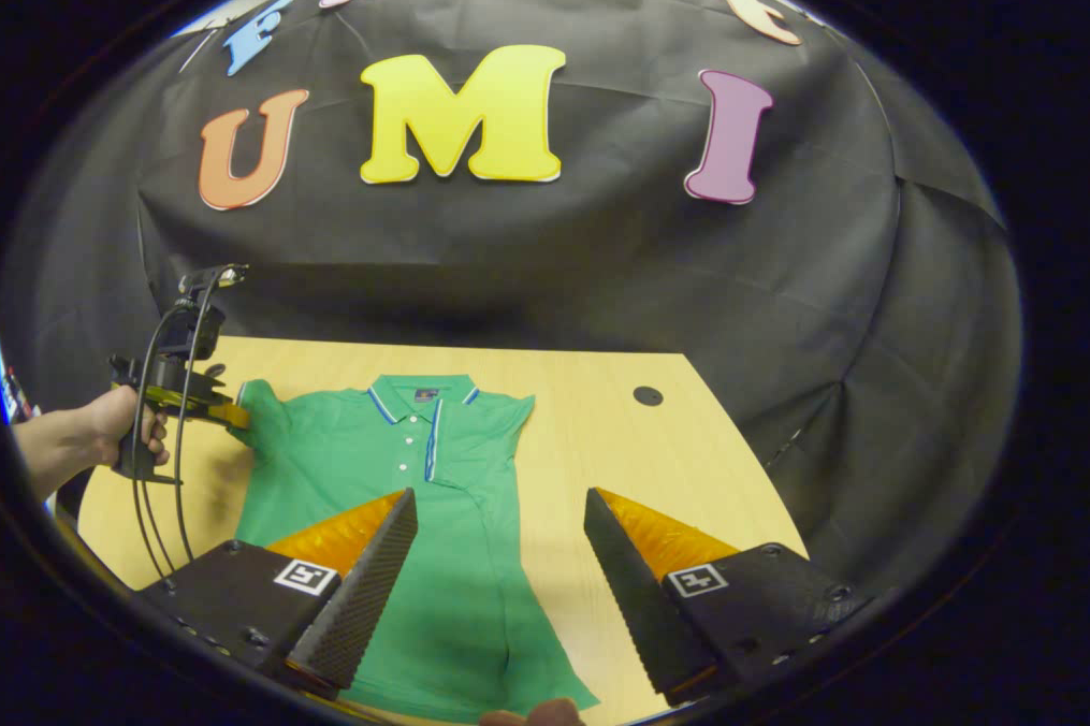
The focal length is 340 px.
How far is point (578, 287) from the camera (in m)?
0.62
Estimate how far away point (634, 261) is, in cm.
57.6
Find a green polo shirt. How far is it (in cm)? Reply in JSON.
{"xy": [353, 443], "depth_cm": 42.2}
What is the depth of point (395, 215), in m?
0.54
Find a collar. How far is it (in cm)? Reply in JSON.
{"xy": [453, 386], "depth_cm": 55.3}
